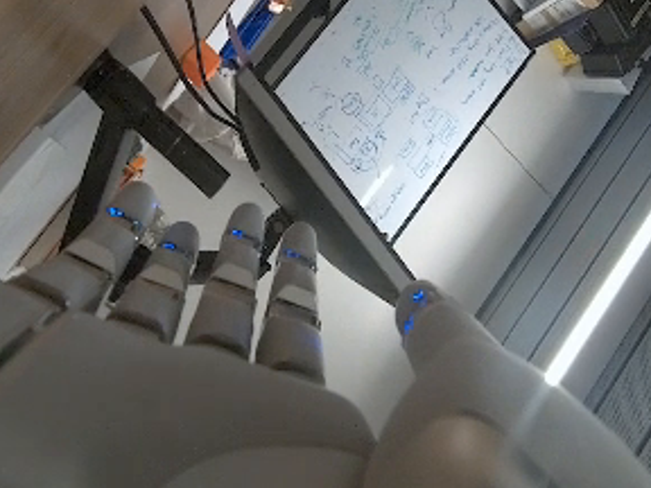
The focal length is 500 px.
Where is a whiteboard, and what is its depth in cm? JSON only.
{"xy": [392, 89], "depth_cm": 207.6}
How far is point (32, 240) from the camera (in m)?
0.93
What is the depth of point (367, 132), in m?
2.07
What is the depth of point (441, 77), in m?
2.12
